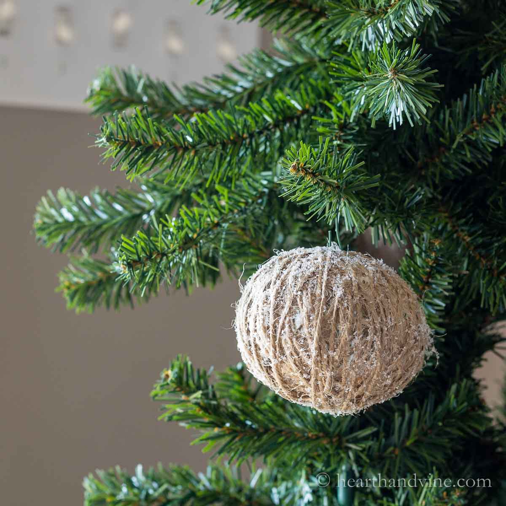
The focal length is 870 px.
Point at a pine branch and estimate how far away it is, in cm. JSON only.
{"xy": [213, 87], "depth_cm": 49.4}
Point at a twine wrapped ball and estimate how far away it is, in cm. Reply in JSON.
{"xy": [332, 328], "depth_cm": 36.8}
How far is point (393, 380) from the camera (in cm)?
38.2
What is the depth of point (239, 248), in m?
0.464
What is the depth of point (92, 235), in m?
0.507
